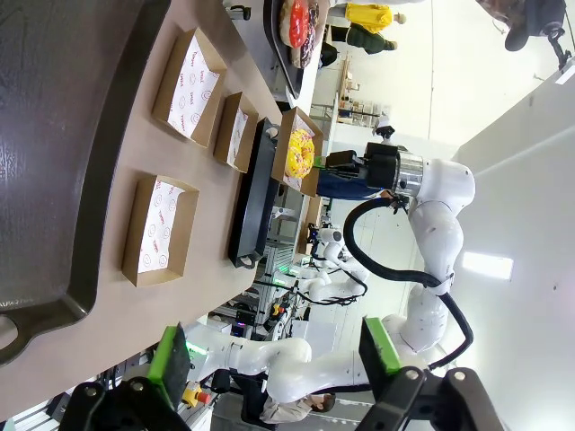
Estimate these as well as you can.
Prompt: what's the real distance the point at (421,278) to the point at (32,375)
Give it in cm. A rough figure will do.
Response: Close to 64 cm.

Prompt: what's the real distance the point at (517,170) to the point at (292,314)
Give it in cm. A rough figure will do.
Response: Close to 245 cm.

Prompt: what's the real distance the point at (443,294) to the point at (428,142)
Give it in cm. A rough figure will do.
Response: Close to 413 cm.

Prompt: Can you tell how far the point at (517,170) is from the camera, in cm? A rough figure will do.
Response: 238 cm or so.

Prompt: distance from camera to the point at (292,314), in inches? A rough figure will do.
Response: The camera is 113 in from the point at (292,314).

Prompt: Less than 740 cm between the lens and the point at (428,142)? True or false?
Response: true

